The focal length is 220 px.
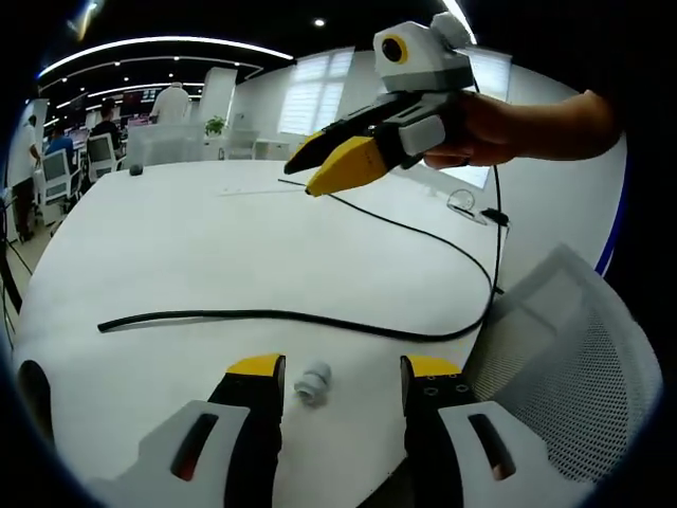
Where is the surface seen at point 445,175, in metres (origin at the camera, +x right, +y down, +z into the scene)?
(1.195, -0.938, 2.249)

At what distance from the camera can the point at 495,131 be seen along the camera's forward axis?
0.433 ft

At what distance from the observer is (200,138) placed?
0.916m

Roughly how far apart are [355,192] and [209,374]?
0.780m

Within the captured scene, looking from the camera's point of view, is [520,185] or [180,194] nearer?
[180,194]

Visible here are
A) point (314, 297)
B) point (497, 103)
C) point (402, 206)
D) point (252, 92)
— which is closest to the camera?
point (497, 103)

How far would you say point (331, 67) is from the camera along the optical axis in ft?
9.751

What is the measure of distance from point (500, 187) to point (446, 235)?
1868 mm

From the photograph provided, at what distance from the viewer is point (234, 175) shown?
692 mm

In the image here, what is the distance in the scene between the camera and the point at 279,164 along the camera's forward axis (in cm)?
107.2

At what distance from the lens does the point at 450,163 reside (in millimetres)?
176

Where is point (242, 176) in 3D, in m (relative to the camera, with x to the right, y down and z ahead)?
(-0.346, -0.283, 0.694)

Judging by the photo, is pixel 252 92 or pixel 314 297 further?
pixel 252 92

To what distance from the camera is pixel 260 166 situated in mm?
915

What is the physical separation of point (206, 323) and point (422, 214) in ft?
2.535

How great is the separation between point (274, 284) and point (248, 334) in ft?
0.275

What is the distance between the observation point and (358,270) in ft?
1.087

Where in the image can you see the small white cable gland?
[312,382]

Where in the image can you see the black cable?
(266, 313)
